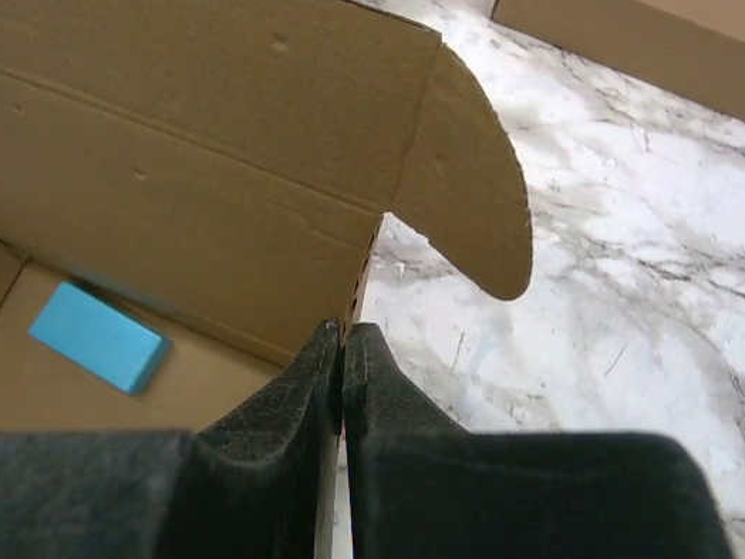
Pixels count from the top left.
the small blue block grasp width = 2.8 cm
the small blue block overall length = 5.9 cm
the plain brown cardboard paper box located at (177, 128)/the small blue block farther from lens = The small blue block
